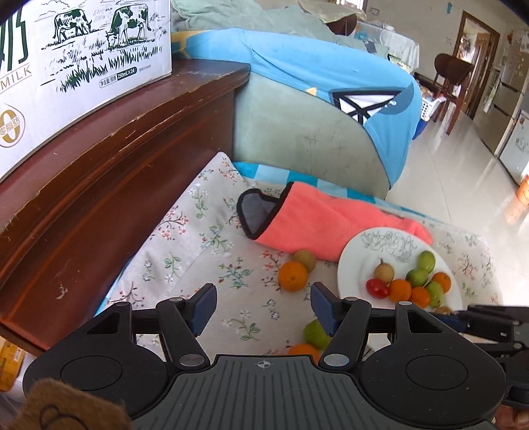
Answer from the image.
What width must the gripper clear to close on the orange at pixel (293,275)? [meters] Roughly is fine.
About 0.03 m.
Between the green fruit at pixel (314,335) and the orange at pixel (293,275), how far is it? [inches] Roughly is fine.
About 3 in.
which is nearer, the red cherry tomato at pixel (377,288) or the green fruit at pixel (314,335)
The green fruit.
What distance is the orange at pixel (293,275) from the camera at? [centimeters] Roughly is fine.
About 26 cm.
